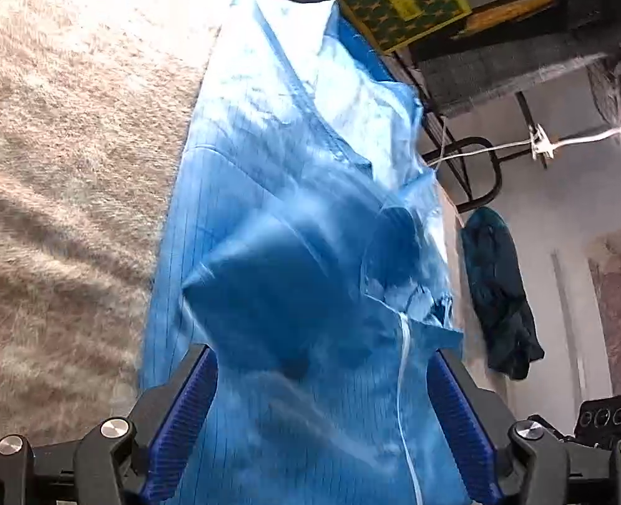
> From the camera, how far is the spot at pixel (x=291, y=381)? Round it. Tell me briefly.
Maybe 20cm.
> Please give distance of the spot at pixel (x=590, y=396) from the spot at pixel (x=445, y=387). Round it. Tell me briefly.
Straight line: 139cm.
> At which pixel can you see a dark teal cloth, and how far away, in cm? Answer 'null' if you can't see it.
(x=498, y=289), 57cm
